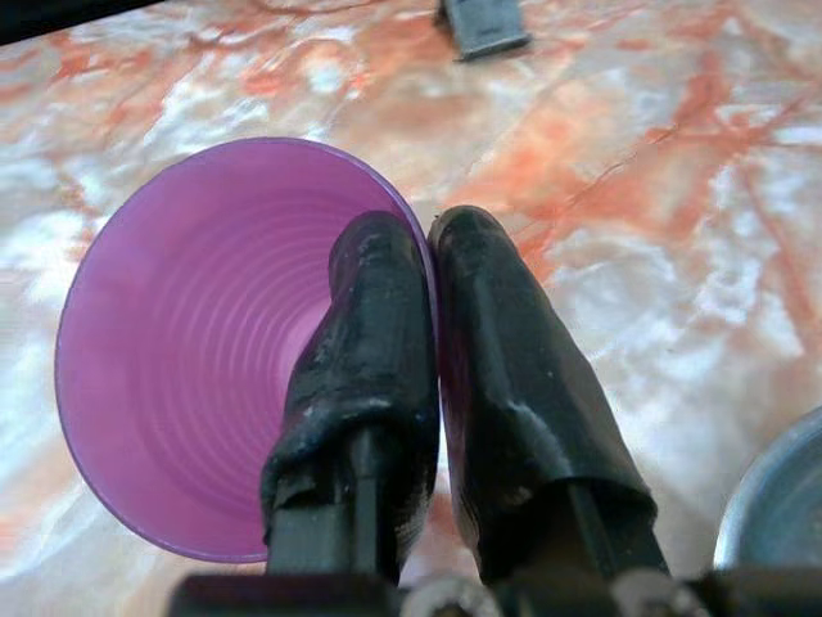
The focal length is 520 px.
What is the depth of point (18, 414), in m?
0.27
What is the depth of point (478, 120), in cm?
38.6
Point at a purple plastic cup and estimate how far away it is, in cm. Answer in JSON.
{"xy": [198, 301], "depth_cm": 12.6}
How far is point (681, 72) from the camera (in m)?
0.40
